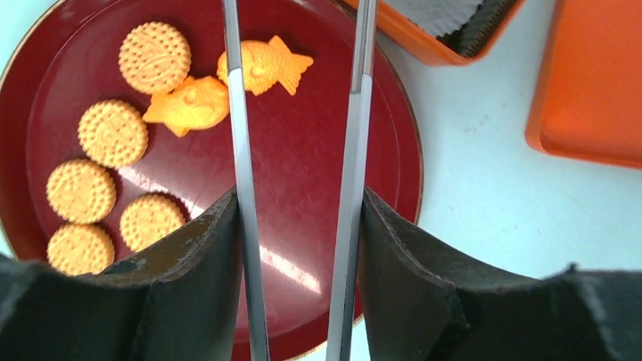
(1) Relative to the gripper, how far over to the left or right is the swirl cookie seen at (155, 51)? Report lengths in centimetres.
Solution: left 9.8 centimetres
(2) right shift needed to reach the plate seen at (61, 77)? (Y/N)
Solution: N
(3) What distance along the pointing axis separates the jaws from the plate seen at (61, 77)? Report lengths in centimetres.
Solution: 13.0 centimetres
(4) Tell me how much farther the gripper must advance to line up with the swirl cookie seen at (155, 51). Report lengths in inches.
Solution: 5.2 inches
